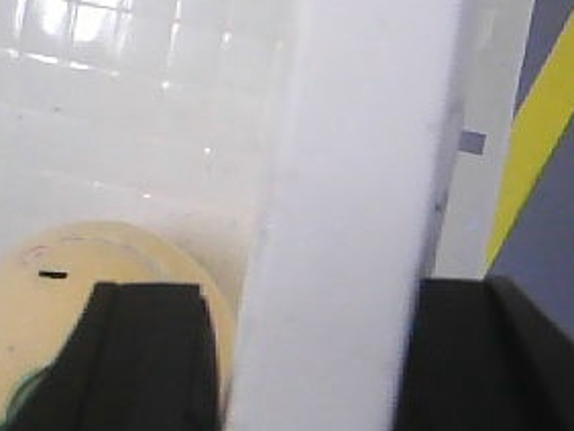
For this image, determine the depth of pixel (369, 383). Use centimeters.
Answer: 9.1
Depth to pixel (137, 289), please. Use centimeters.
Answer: 11.4
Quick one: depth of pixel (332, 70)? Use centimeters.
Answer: 8.9
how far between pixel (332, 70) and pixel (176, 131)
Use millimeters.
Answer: 251
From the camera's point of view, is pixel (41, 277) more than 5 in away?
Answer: yes
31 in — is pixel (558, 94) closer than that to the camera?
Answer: no
